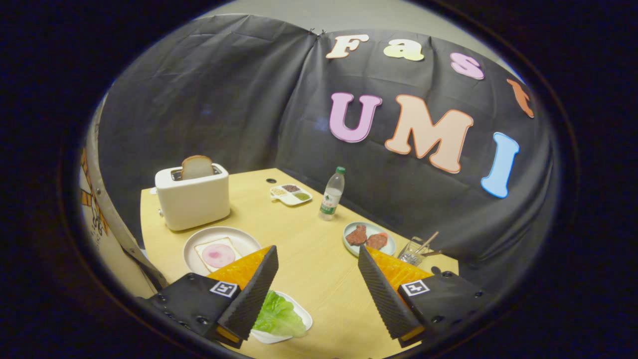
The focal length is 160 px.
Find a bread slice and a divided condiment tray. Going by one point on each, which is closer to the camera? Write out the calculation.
Bread slice: pixel (207, 249), depth ≈ 29.0 cm
Divided condiment tray: pixel (291, 194), depth ≈ 69.9 cm
Compare the depths: 29.0 < 69.9
Closer to the camera: bread slice
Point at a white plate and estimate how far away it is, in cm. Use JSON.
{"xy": [244, 240], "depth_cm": 38.2}
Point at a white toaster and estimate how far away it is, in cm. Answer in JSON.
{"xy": [193, 199], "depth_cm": 32.4}
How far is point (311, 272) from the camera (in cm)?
36.4
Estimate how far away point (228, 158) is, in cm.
86.9
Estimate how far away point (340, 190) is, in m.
0.572
